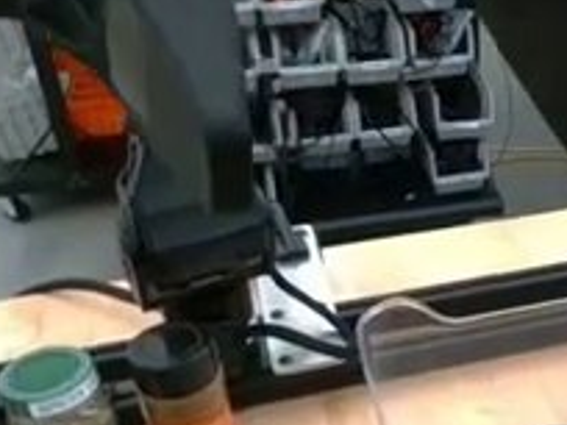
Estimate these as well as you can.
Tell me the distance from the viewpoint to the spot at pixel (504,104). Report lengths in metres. 3.09
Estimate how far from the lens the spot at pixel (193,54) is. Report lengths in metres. 0.09
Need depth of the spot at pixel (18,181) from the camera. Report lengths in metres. 2.75
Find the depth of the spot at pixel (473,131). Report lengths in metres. 2.31
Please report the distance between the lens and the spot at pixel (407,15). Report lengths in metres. 2.23
